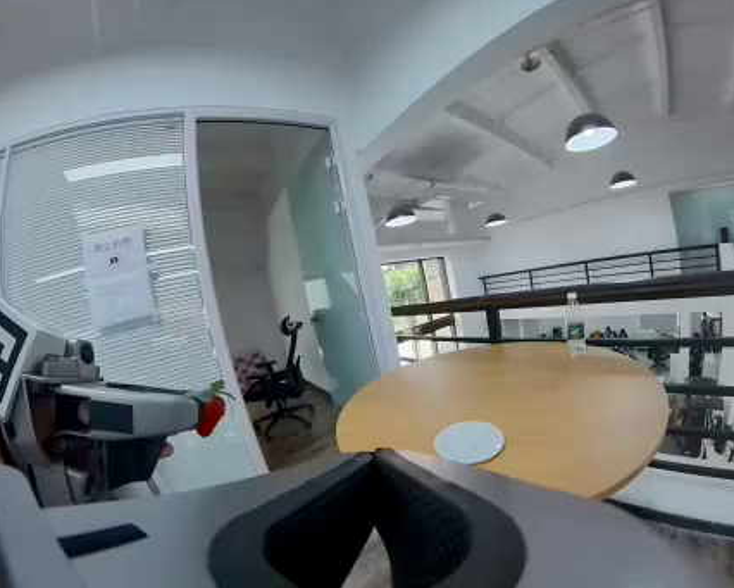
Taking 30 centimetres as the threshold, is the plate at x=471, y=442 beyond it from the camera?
Yes
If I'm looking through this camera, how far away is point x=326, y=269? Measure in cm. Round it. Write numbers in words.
Two hundred five centimetres
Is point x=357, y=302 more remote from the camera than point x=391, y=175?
No
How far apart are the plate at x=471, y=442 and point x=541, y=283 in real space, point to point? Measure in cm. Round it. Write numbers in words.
Six hundred thirty-nine centimetres
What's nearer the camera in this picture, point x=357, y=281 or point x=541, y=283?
Point x=357, y=281
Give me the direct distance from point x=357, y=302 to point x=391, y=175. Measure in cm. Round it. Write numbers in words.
Three hundred fifty-eight centimetres
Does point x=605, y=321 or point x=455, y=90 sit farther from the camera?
Point x=605, y=321
